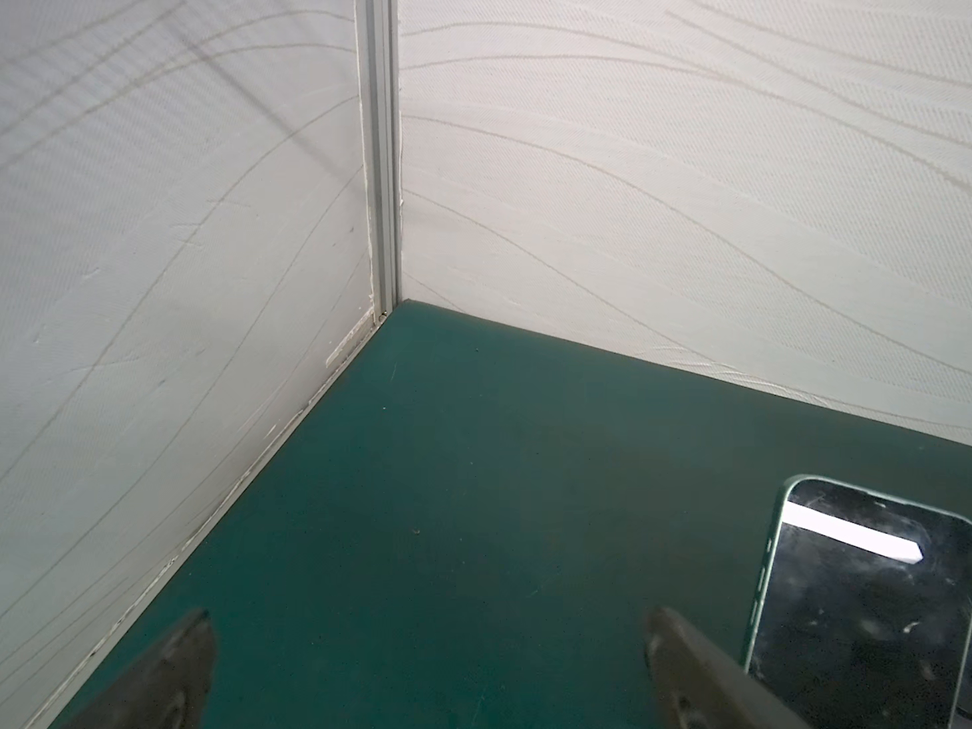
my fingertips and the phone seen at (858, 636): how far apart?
20.5cm
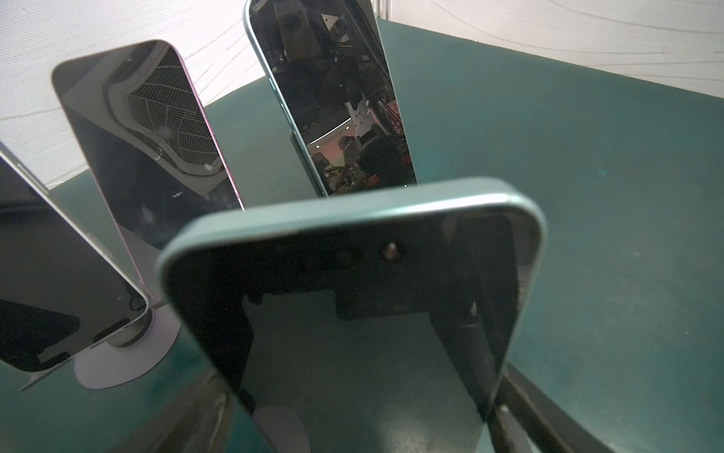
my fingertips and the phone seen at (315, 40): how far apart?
14.1cm
